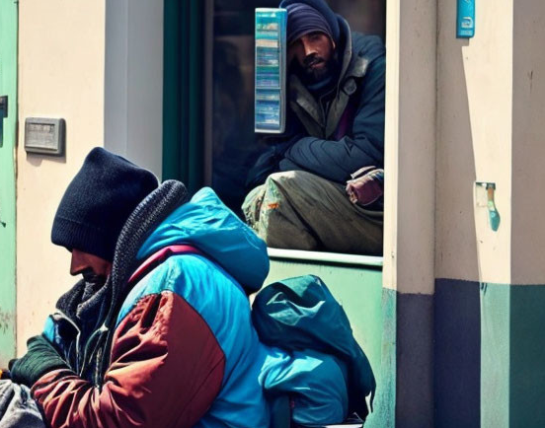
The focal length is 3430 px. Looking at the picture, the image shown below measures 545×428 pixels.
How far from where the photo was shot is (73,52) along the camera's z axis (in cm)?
1618

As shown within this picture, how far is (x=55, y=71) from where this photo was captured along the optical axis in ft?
53.8

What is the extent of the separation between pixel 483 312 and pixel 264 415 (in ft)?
2.90

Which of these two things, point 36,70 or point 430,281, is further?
point 36,70

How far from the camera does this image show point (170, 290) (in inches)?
482

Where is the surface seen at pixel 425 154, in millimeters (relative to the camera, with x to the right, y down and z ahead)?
(577, -226, 12999)

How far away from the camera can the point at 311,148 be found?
49.3 ft

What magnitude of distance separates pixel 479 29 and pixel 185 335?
1.59 metres

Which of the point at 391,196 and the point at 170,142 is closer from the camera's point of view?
the point at 391,196

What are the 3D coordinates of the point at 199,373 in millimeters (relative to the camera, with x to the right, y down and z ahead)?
(-259, 568, 12218)

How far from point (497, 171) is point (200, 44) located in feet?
14.2

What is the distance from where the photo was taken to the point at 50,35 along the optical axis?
16.4m

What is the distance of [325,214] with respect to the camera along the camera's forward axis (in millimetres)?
14741

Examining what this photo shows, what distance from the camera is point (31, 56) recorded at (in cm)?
1671

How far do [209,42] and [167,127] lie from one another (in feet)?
1.51

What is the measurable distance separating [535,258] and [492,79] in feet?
2.20

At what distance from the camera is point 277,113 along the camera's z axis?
50.8 feet

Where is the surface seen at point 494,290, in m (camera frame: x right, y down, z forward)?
(0.79, 0.27, 12.32)

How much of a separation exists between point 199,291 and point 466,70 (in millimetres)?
1305

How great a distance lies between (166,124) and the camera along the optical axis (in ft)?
53.4
